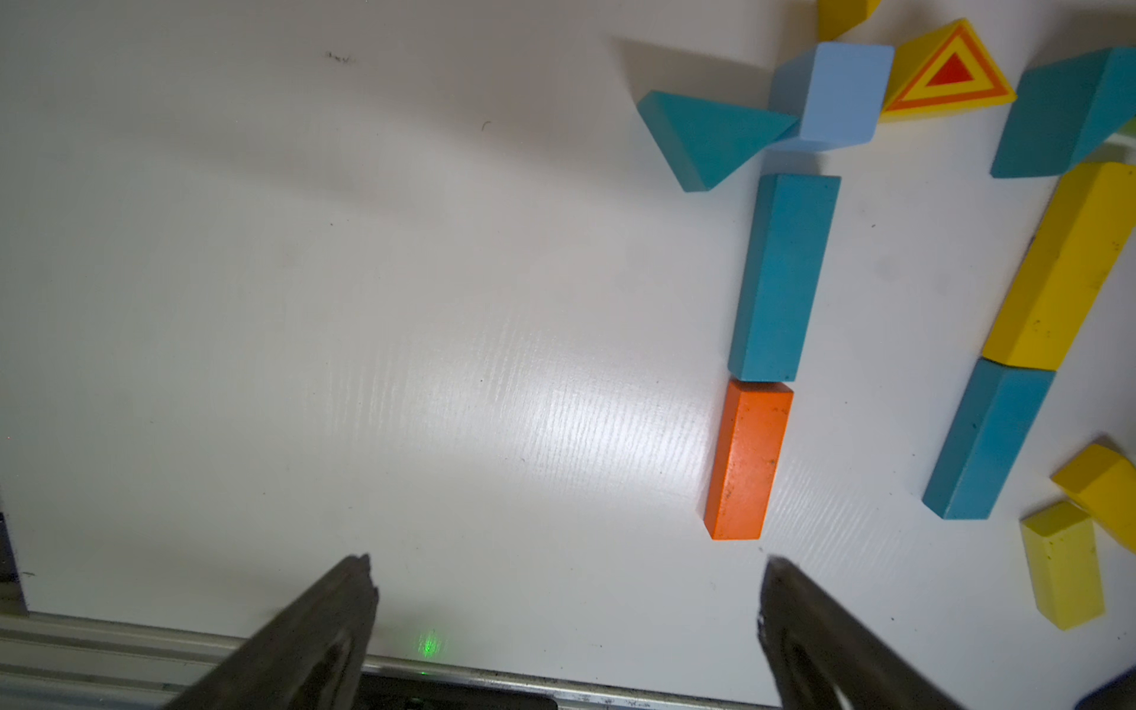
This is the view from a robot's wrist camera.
The longest measurement of the orange bar at pixel (755, 415) is around 90 millimetres.
The real-world distance between the yellow bar at pixel (1027, 319) and the orange bar at pixel (755, 415) is approximately 140 millimetres.
To fit around the orange bar at pixel (755, 415), the fingers should spread 32 millimetres.
